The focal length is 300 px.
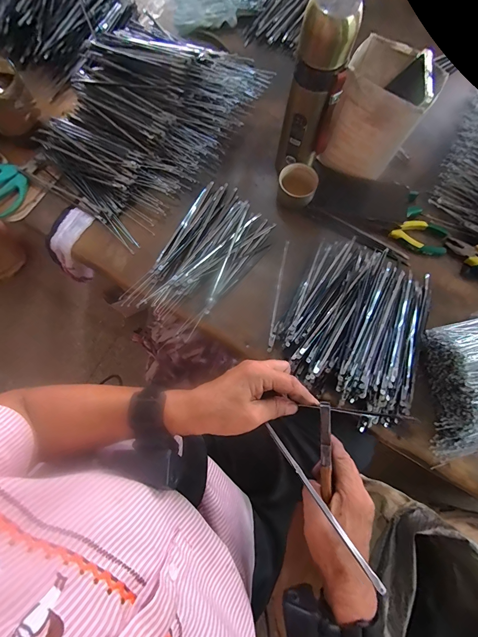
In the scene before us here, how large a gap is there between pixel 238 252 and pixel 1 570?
43.3 cm

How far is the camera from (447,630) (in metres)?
0.582

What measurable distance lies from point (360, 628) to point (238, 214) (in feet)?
1.735

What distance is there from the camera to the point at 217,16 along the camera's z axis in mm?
603

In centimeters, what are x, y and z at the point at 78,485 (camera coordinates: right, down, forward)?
(-11.8, 12.2, 22.0)

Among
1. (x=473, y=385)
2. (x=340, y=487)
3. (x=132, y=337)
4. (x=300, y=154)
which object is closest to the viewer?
(x=340, y=487)

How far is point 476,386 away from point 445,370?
41 mm

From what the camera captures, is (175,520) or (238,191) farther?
(238,191)

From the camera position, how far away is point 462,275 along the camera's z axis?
0.503m

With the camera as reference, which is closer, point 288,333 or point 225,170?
point 288,333

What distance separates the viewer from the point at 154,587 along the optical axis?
206 millimetres

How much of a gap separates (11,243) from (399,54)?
4.015 feet

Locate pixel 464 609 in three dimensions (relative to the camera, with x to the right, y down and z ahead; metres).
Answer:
(0.423, 0.546, 0.564)

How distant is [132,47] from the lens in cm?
49.2

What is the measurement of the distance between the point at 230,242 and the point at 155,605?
0.432 m

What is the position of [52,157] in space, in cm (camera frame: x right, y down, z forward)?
(-32.9, -28.5, 52.9)

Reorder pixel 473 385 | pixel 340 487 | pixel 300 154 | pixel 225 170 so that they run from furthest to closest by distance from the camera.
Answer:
1. pixel 225 170
2. pixel 300 154
3. pixel 473 385
4. pixel 340 487

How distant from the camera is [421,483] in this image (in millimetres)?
1089

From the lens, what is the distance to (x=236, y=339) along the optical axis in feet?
1.552

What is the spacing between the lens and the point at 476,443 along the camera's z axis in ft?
1.323

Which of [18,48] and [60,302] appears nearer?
[18,48]

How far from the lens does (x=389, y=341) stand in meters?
0.423

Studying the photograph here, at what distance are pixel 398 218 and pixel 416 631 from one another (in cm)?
83.8
